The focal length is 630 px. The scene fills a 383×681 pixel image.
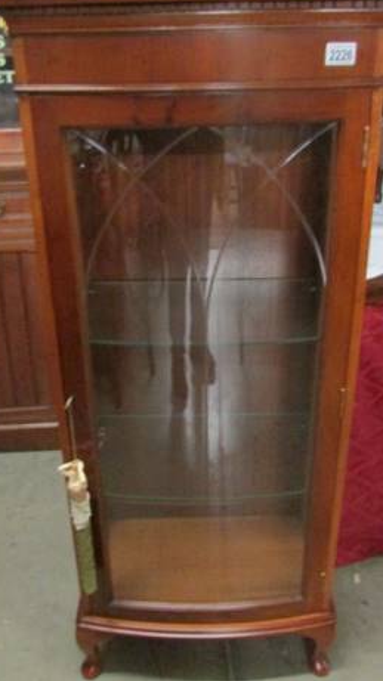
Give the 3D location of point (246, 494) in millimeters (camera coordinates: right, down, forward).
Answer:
(101, 283, 1174)

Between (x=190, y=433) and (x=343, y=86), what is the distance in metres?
0.65

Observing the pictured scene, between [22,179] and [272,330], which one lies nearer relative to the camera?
[272,330]

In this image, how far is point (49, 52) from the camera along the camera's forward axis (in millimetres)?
764

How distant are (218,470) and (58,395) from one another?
35cm

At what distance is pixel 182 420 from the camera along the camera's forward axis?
115cm

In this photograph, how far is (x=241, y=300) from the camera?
41.4 inches

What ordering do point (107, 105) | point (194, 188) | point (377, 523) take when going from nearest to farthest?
point (107, 105) < point (194, 188) < point (377, 523)

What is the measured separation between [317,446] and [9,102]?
3.81ft

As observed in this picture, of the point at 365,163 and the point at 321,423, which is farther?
the point at 321,423

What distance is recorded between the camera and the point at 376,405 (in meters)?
1.27

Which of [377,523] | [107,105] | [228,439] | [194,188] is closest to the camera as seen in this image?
[107,105]

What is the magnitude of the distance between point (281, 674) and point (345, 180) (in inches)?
37.7

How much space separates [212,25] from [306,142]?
0.20 meters

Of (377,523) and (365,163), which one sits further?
(377,523)

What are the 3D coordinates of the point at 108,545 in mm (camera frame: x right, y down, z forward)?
(-148, 368, 1140)

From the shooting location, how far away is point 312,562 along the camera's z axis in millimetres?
1121

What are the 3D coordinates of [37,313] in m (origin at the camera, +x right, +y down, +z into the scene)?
(-0.42, -0.07, 1.74)

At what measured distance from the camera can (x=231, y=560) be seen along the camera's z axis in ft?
3.93

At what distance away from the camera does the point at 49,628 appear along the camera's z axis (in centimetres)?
135

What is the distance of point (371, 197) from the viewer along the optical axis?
847 millimetres

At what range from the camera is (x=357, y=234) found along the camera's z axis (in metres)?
0.86

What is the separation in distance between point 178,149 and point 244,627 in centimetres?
83
